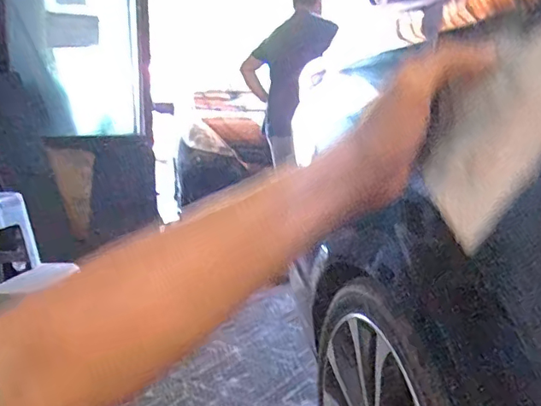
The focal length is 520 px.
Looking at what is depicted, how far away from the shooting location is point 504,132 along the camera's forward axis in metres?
0.314

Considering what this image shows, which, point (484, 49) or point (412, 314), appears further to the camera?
point (412, 314)

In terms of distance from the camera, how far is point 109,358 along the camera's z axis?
34.1cm

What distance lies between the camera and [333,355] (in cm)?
105.7

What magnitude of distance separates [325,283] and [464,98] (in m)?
0.815

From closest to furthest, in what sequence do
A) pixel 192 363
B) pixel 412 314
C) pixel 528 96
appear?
pixel 528 96, pixel 412 314, pixel 192 363

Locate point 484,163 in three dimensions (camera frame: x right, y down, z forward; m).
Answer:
(0.133, -0.024, 0.321)

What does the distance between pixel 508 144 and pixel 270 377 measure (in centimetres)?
162.1

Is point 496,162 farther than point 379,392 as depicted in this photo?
No

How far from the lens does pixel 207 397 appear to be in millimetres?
1713

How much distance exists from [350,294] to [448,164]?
2.180 feet

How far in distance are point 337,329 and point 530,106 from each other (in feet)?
2.578

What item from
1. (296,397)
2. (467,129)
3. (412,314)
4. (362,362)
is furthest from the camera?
(296,397)

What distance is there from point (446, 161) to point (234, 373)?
5.378 feet

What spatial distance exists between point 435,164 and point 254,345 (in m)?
1.759

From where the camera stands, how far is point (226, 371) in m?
1.855

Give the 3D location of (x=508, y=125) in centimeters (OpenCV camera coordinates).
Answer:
(14.5, -4.7, 31.3)

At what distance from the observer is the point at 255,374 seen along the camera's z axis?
5.957 ft

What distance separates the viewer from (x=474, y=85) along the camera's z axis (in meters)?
0.336

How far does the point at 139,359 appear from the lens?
0.351 metres

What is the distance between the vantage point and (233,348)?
78.41 inches

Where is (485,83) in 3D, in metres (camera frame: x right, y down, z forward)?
(0.138, -0.077, 0.331)

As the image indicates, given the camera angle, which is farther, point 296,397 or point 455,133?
point 296,397
